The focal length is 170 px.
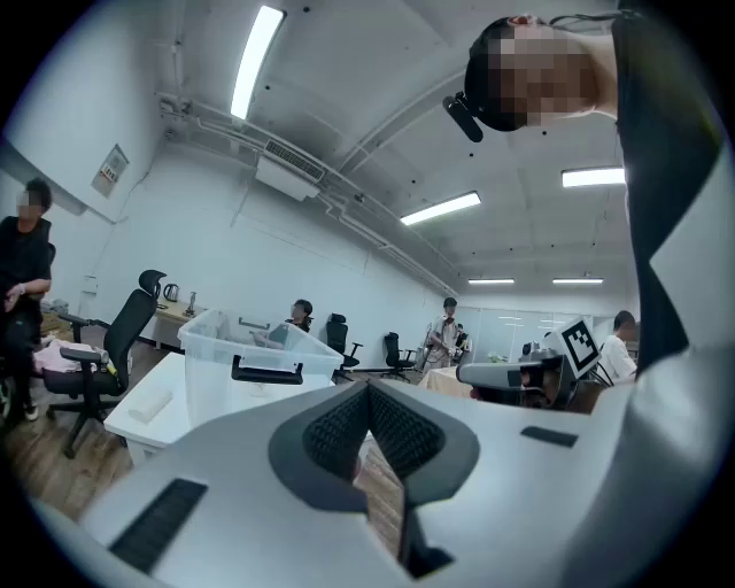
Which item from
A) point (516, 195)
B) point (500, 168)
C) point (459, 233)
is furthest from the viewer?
point (459, 233)

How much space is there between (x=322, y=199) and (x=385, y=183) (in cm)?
120.2

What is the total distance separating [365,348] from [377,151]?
368.8cm

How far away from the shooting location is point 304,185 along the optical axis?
2.23 meters

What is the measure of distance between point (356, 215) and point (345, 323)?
214.8 cm

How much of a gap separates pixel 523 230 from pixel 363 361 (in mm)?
4615

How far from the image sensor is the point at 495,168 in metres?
1.90

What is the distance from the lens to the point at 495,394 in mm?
165

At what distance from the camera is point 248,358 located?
0.33 m

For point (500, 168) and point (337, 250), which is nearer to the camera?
point (500, 168)

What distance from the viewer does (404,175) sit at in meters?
2.56

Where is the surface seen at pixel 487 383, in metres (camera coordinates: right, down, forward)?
(0.135, 0.100, 0.161)

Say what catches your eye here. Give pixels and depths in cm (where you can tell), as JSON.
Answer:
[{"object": "white roll", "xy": [151, 405]}, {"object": "basket", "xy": [258, 358], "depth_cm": 34.7}]

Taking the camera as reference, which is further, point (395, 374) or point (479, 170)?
point (395, 374)

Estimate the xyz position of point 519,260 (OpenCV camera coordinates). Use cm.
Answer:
(412.6, -94.6, 378.2)

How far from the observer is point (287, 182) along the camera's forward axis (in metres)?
2.17

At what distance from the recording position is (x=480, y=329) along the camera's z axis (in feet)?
15.72

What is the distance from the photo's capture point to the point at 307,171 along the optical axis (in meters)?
2.03
